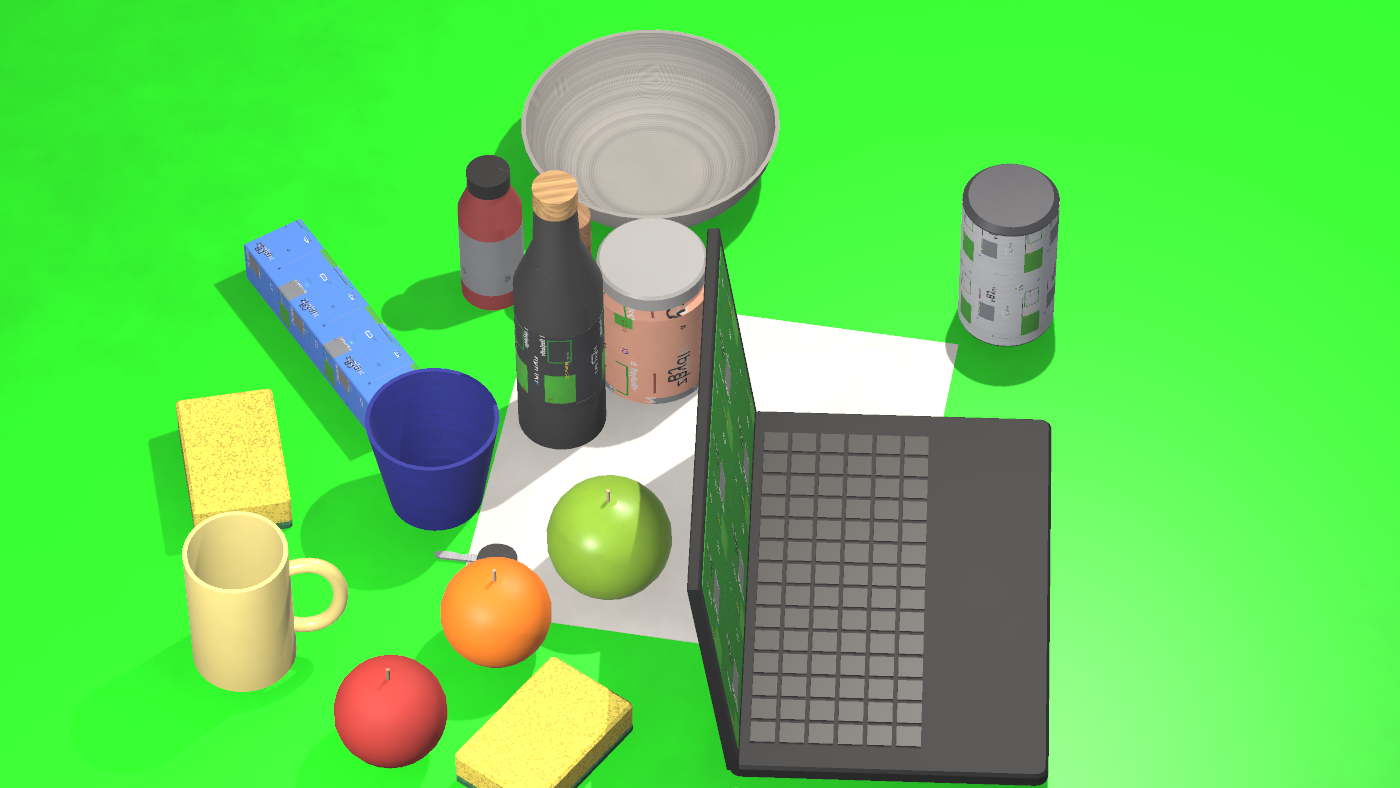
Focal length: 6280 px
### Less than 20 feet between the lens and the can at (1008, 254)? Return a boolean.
True

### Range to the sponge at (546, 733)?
~13.4 feet.

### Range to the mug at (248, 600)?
~13.3 feet.

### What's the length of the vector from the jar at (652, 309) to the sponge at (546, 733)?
~1.0 feet.

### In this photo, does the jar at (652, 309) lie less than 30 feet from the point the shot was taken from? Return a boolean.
True

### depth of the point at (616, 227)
~14.3 feet.

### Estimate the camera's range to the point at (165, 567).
~13.8 feet.

